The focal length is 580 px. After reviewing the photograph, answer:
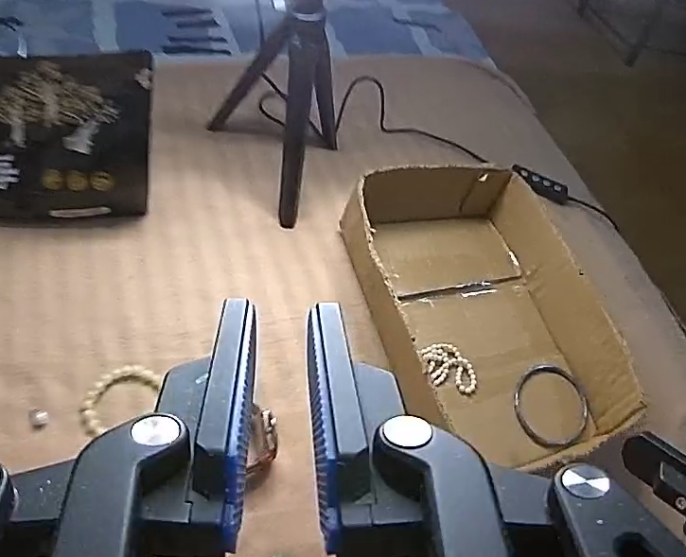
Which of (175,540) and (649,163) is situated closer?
(175,540)

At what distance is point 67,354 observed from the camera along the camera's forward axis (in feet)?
1.223

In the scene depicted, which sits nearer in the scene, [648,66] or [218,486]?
[218,486]

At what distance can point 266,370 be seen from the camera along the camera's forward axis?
412 millimetres

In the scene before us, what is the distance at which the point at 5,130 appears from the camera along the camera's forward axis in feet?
1.192

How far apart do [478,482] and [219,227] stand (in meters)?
0.424

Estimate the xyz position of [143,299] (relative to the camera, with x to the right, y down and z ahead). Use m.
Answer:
(-0.147, 0.018, 0.416)

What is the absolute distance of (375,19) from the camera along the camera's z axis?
2.568ft

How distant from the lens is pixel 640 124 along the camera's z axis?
4.907ft

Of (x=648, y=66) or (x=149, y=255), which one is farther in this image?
(x=648, y=66)

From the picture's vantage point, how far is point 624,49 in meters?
1.798

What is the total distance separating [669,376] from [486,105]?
400mm

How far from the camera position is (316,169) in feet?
1.800

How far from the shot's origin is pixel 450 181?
509 millimetres

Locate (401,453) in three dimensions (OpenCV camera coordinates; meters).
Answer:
(0.009, 0.026, 0.082)

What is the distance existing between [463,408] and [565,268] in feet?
0.505

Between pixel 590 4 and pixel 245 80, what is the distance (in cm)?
196.6

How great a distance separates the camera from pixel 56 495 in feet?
0.239

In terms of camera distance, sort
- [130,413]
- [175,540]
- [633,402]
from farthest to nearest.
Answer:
[633,402] > [130,413] > [175,540]

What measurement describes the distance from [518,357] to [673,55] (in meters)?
2.088

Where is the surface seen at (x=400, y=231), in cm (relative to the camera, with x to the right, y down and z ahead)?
(5.2, -4.2, 51.8)

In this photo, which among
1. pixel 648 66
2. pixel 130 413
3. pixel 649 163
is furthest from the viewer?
pixel 648 66

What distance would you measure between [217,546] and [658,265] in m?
1.268
